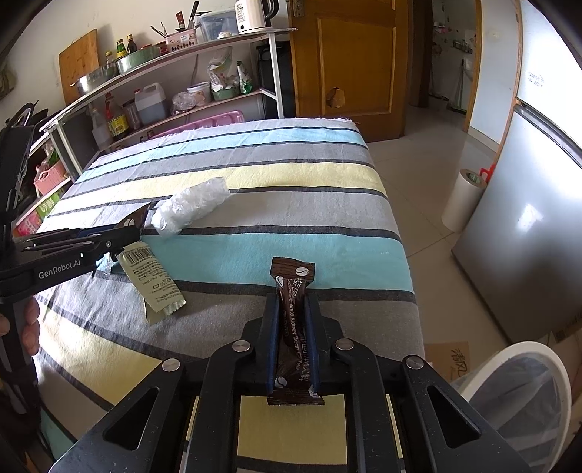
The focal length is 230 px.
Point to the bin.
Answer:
(531, 396)

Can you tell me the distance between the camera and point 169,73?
89.6 centimetres

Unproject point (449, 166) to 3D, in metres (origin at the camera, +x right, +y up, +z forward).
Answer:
(1.032, 0.465, 1.173)

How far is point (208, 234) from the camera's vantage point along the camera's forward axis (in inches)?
6.89

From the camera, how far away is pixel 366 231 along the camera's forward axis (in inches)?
6.46

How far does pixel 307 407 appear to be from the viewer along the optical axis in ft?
0.29

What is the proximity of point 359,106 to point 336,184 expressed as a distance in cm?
123.1

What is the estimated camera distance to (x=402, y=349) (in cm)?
10.5

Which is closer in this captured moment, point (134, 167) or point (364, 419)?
point (364, 419)

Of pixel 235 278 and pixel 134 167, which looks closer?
pixel 235 278

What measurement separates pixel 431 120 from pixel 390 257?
8.012 ft

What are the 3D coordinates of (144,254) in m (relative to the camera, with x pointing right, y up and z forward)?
(-0.112, -0.013, 0.148)

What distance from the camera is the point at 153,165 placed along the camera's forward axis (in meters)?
0.28

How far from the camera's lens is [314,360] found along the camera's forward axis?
71 millimetres

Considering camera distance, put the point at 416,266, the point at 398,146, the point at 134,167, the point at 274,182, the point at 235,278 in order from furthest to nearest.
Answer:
the point at 398,146 → the point at 416,266 → the point at 134,167 → the point at 274,182 → the point at 235,278

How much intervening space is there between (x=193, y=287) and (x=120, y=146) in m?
1.33

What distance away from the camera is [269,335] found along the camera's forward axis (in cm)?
8.3

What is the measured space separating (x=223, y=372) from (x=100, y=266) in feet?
0.63
